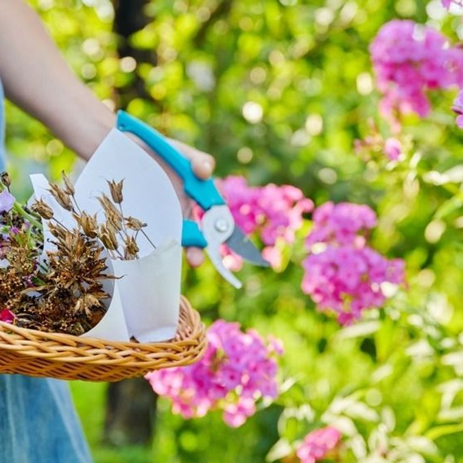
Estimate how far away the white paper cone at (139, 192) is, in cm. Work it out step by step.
Edges: (81, 169), (180, 249)
Actual size ≈ 10.0 cm
Apparent size = √((180 − 81)² + (249 − 169)²) = 127 px
Focal length ≈ 2040 px
Depth = focal length × actual size / apparent size = 2040 × 10.0 / 127 = 160.6 cm
